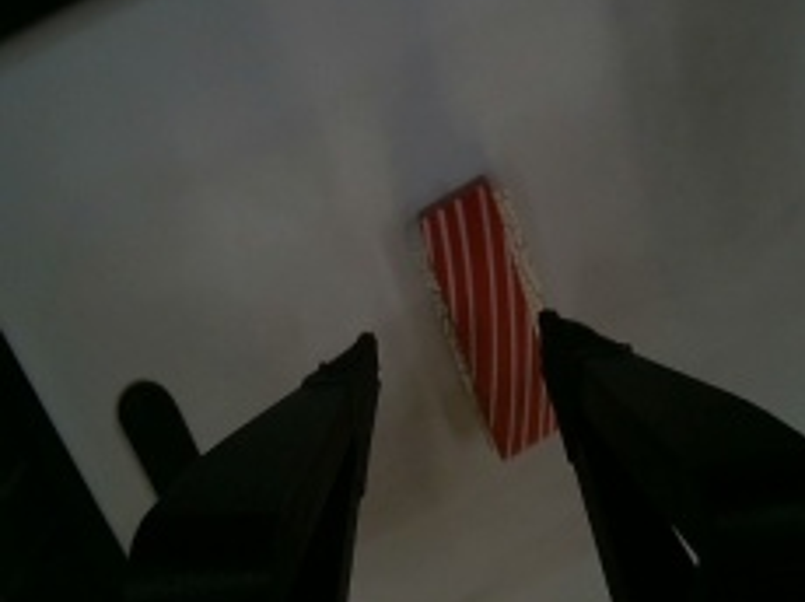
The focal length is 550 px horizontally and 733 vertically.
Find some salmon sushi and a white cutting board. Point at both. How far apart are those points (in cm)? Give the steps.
Salmon sushi: at (488, 313), depth ≈ 20.3 cm
White cutting board: at (211, 127), depth ≈ 19.8 cm
Gap across the image ≈ 11.3 cm
Depth gap = 20.3 − 19.8 = 0.5 cm
Straight-line distance = √(gap across the image² + depth gap²) = √(11.3² + 0.5²) = 11.3 cm
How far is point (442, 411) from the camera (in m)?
0.25
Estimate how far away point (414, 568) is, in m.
0.27
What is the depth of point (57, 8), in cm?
18.0
